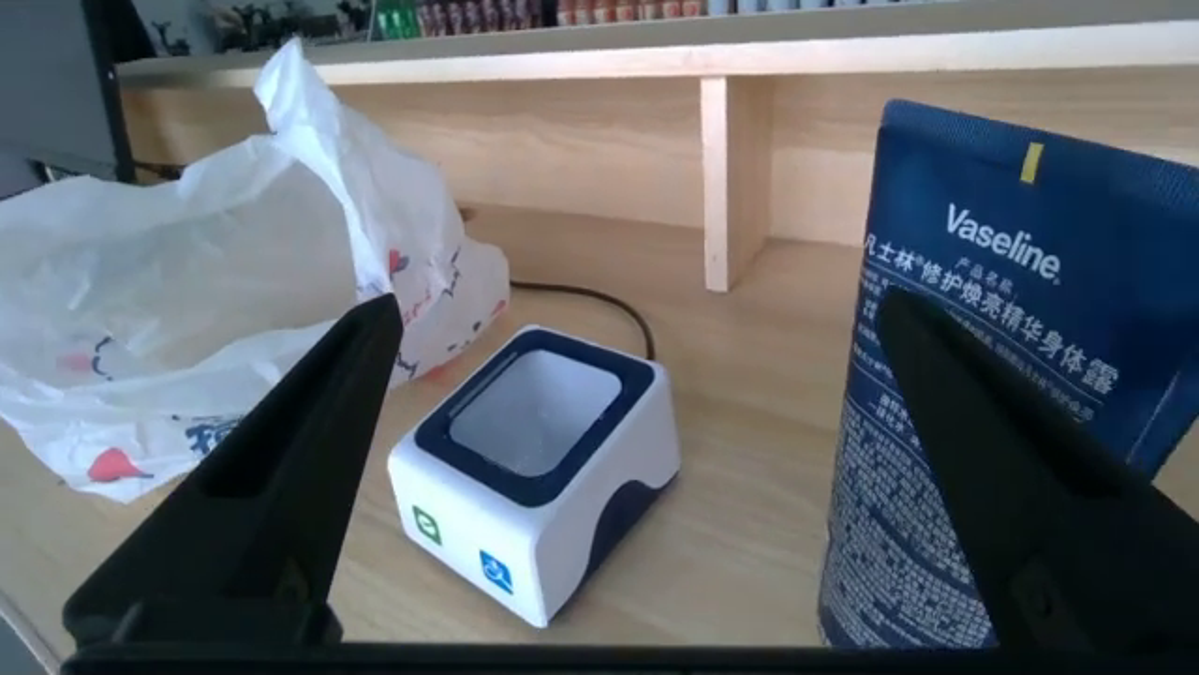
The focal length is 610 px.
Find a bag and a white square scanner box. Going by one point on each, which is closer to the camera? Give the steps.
Bag: pixel (180, 282), depth ≈ 45.7 cm
White square scanner box: pixel (531, 469), depth ≈ 24.9 cm
Compare the depths: 24.9 < 45.7
Closer to the camera: white square scanner box
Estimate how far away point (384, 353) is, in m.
0.114
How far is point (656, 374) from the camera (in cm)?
27.4
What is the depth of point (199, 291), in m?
0.464
